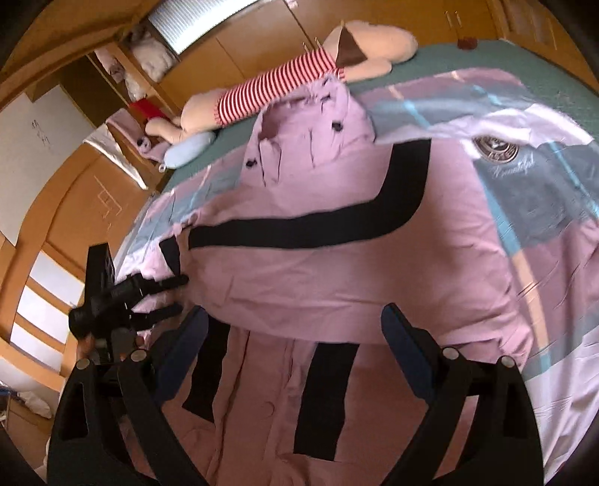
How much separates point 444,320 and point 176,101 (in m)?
1.51

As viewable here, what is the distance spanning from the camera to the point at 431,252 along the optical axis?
173mm

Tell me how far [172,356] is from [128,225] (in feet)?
3.17

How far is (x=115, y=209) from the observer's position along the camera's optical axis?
0.73m

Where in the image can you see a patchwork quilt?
(524, 187)

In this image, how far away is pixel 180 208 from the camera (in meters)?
0.64

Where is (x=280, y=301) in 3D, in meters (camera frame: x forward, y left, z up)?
(0.247, 0.017, -0.062)

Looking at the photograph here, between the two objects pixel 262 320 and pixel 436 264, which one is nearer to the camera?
pixel 436 264

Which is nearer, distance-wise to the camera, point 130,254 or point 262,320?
point 262,320

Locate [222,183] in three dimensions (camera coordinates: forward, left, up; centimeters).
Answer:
(56.8, 19.1, 15.9)

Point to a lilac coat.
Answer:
(337, 254)

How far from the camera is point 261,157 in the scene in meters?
0.39

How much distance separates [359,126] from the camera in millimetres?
317

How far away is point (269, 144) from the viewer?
0.38 metres

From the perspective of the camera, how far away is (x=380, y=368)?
0.15 m

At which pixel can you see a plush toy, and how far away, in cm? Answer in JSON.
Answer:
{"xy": [292, 79], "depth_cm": 69.4}

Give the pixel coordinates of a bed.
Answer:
(431,52)

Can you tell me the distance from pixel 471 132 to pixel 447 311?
0.31m

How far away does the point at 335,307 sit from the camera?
208 millimetres

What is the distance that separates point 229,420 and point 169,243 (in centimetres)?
36.4

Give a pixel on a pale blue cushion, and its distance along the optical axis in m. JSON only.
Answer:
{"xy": [191, 148], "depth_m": 0.863}

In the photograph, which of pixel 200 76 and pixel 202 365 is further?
pixel 200 76
